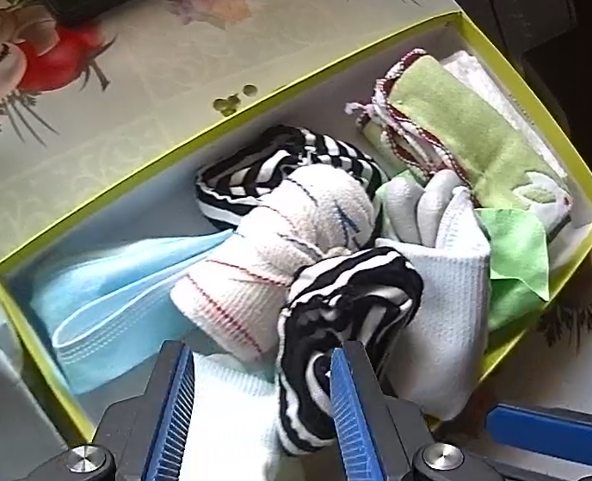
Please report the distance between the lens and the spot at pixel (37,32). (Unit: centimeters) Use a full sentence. The spot at pixel (37,32) has a depth from the camera of 24.5 cm.
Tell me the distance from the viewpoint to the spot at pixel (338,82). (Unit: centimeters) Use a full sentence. The spot at pixel (338,82) is at a depth of 25.6 cm.
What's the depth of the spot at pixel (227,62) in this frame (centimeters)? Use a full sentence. Seen from the camera, the spot at pixel (227,62) lies at a depth of 26.9 cm.
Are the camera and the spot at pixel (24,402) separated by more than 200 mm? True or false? false
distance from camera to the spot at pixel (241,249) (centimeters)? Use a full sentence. The spot at pixel (241,249) sits 18.5 cm from the camera.
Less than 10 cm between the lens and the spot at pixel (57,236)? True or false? false
